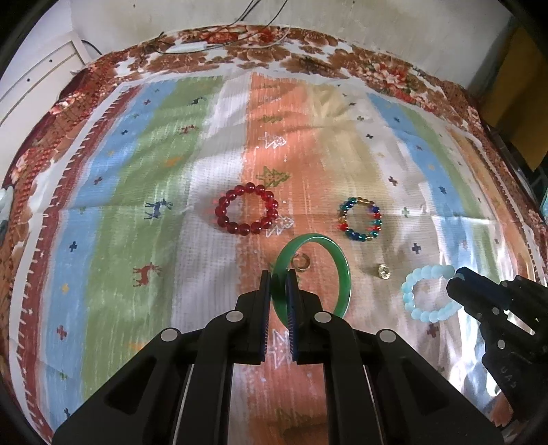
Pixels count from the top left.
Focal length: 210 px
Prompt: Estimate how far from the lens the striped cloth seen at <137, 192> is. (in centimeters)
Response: About 22.8 centimeters

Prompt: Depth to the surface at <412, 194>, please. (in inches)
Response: About 11.3 inches

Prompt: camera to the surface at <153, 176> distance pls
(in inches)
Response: About 9.6 inches

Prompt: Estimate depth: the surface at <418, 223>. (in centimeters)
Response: About 26.2 centimeters

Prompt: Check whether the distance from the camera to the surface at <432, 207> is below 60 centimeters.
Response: Yes

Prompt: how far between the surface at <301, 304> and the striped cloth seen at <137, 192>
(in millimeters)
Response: About 251 millimeters

